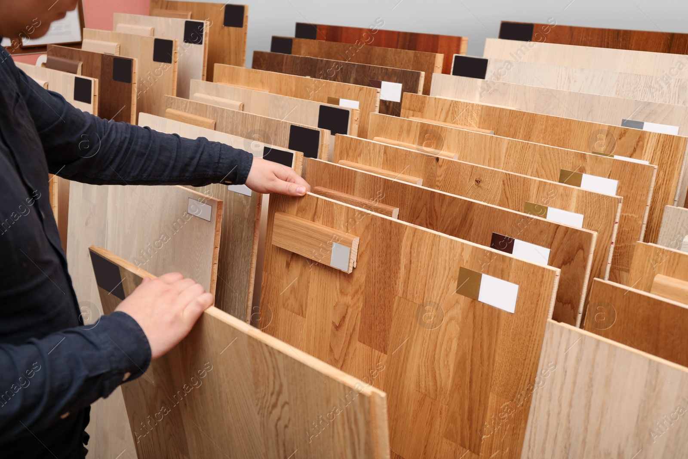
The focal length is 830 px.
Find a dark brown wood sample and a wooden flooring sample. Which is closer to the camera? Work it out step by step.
Dark brown wood sample: at (387, 38), depth ~ 237.0 cm
Wooden flooring sample: at (472, 226), depth ~ 120.2 cm
Depths: 120.2 < 237.0
Closer to the camera: wooden flooring sample
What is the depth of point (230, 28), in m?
2.31
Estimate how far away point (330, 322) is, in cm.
130.5
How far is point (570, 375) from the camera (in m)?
1.04
